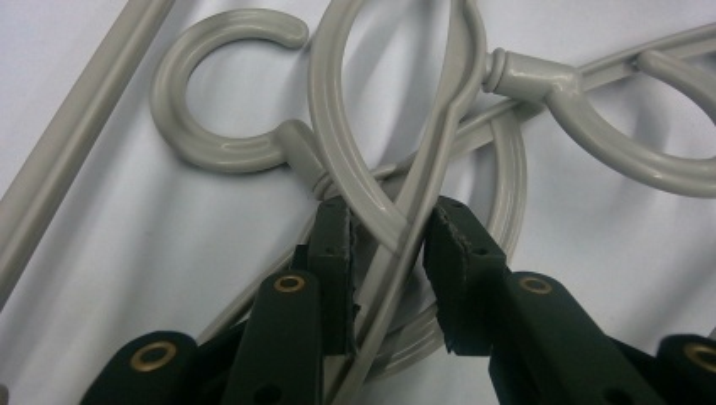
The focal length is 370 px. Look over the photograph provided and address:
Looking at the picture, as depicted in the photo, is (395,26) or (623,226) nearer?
(623,226)

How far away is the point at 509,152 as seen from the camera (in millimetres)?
109

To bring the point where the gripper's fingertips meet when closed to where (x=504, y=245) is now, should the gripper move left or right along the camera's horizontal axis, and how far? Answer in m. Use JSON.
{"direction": "right", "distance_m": 0.030}

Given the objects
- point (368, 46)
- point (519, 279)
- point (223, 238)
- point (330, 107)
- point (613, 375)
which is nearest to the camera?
point (613, 375)

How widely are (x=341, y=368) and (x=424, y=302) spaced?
2.8 cm

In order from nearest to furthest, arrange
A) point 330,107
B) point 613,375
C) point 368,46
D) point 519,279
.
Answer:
point 613,375 < point 519,279 < point 330,107 < point 368,46

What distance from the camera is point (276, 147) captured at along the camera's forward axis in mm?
124

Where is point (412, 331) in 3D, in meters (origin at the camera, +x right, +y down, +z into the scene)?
(0.014, 0.033, 0.093)

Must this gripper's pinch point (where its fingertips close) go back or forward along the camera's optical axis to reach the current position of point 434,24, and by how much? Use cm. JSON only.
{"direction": "forward", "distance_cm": 3.3}

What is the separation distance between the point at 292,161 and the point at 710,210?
0.475ft

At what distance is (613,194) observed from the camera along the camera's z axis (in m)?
0.128

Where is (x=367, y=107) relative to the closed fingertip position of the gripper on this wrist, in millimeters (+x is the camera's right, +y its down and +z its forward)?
(-6, -43, 21)

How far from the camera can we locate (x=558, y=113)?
9.5cm

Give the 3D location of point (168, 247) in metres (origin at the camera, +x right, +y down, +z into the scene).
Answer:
(-0.061, 0.014, 0.117)

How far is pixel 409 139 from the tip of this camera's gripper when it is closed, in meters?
0.036

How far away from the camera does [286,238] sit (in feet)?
0.391

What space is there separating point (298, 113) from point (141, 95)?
2.27 inches

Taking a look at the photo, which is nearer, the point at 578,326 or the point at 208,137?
the point at 578,326

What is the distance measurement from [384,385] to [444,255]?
0.123 ft

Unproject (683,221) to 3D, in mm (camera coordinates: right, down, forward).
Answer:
(112, 7, 126)

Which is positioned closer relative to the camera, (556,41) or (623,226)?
(623,226)

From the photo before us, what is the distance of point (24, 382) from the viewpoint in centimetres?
10.5

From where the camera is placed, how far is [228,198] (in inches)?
4.82

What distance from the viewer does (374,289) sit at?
87 mm

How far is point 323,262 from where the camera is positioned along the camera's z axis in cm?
7.3

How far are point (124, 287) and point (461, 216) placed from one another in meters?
0.103

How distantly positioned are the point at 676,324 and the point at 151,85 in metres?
0.194
